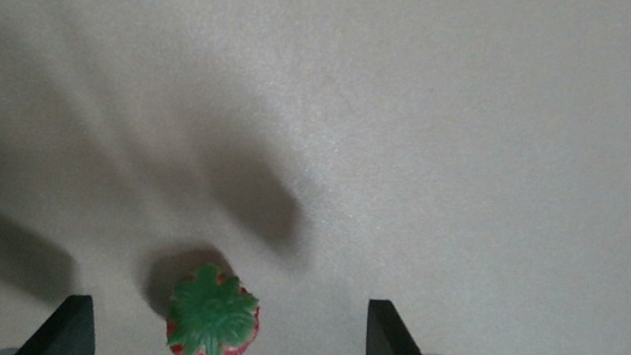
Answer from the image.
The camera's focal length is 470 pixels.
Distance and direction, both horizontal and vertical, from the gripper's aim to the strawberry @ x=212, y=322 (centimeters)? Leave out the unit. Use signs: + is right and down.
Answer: [-0.5, -1.0]
